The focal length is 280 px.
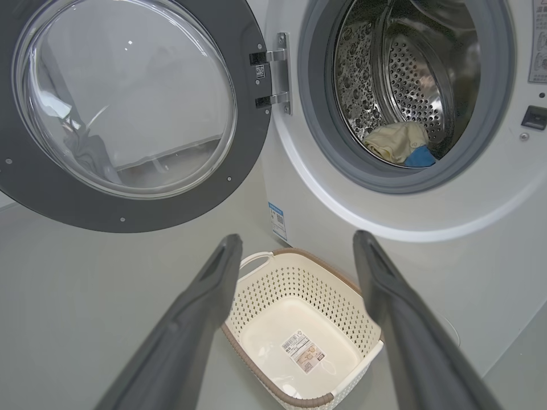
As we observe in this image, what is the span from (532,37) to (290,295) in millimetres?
607

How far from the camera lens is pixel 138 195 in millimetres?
497

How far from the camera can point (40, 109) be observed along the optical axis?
0.38m

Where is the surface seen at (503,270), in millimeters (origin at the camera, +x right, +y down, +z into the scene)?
(298, 86, 337)

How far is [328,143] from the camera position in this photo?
0.52m

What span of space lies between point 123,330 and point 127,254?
0.27 meters

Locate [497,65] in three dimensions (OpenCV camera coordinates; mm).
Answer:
(230, -144, 265)

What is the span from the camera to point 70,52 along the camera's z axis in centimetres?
36.8

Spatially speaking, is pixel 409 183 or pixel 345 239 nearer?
pixel 409 183

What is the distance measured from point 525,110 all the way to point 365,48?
45.1cm

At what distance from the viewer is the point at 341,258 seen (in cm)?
62.0

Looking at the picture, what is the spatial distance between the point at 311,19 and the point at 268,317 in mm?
588

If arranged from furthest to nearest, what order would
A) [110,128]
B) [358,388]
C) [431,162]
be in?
[431,162] → [358,388] → [110,128]

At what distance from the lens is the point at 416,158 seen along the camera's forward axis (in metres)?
0.56

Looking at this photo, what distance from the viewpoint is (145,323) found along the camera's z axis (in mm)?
675

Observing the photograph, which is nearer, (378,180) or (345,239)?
(378,180)

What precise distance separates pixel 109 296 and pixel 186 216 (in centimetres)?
38.3

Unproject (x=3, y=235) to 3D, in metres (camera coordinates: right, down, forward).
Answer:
(-0.942, 0.107, 1.033)

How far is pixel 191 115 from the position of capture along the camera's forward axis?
0.47 metres

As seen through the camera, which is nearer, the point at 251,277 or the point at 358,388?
the point at 358,388

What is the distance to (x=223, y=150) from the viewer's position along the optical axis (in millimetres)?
527

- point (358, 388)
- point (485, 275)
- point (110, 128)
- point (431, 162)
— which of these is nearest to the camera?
point (485, 275)

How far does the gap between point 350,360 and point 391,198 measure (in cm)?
32.6
